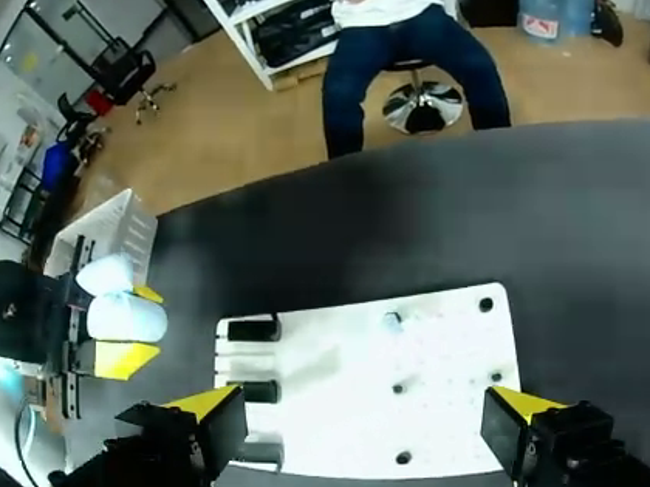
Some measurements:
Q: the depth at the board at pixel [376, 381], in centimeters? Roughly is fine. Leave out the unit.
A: 26
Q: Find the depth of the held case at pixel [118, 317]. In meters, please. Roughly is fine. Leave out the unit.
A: 0.14
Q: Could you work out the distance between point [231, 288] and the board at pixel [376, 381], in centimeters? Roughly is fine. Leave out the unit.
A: 20
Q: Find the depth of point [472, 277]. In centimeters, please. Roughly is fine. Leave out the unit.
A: 27
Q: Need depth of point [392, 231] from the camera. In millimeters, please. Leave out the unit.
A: 321
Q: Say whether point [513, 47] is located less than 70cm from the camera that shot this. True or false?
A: false
